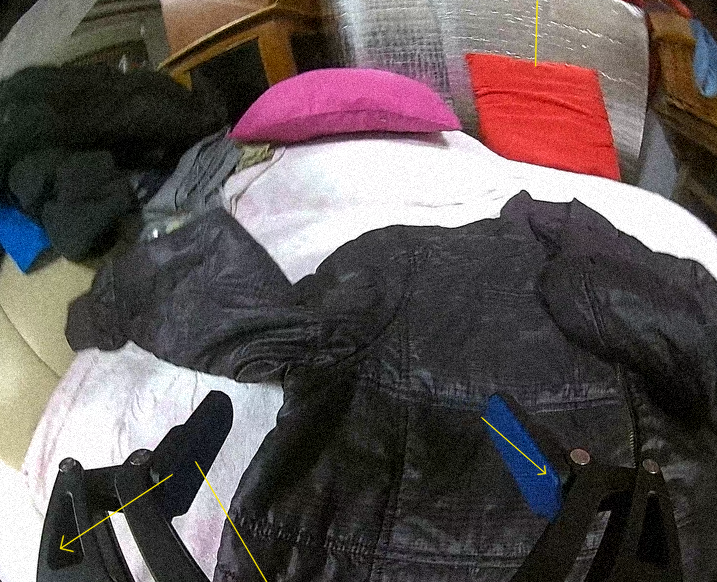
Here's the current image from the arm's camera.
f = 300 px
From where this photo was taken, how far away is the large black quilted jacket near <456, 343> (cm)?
20.1 cm
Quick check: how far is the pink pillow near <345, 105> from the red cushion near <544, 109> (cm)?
51.1 cm
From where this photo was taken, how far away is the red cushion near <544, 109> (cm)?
52.7 cm
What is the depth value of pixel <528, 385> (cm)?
16.6 cm
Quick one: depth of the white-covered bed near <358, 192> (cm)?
46.9 cm
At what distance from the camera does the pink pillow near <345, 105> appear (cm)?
41.0 cm
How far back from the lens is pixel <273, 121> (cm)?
44.6 cm
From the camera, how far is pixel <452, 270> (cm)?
26.1 cm
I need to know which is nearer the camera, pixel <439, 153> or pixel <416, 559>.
pixel <416, 559>
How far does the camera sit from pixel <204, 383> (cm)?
23.4 cm
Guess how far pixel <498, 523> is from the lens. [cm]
10.6 cm
